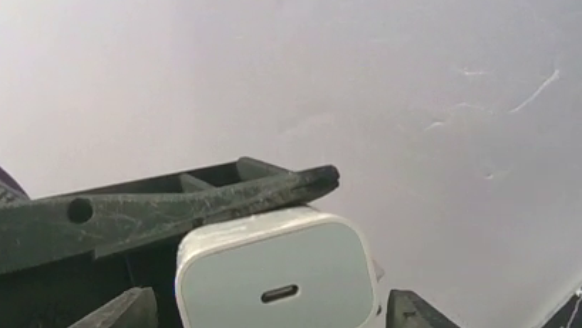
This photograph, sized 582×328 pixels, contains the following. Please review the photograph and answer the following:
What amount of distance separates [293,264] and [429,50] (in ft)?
1.671

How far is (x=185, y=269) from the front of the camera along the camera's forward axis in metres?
0.126

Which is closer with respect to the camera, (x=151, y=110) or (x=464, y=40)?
(x=464, y=40)

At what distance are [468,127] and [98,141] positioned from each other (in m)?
0.384

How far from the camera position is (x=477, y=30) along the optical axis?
1.950 ft

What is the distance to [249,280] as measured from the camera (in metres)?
0.128

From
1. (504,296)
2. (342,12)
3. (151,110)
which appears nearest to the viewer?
(342,12)

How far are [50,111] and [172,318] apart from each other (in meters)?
0.499

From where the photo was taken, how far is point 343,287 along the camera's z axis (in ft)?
0.430

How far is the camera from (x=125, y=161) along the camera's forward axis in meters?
0.665

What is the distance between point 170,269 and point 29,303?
4.6cm

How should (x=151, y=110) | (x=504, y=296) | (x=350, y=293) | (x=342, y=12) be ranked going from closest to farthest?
(x=350, y=293)
(x=342, y=12)
(x=151, y=110)
(x=504, y=296)

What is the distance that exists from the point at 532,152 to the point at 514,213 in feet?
0.230

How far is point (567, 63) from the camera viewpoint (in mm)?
599

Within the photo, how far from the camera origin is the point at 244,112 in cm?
63.8

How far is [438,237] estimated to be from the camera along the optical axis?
67.4cm

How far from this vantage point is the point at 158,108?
2.107ft

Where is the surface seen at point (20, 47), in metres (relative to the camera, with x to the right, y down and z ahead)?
(-0.269, -0.114, 0.629)

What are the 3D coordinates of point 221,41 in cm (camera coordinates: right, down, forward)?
(-6.7, -11.6, 61.4)

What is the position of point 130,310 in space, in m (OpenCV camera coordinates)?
(-0.033, 0.030, 0.125)

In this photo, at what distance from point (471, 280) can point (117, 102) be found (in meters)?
0.433
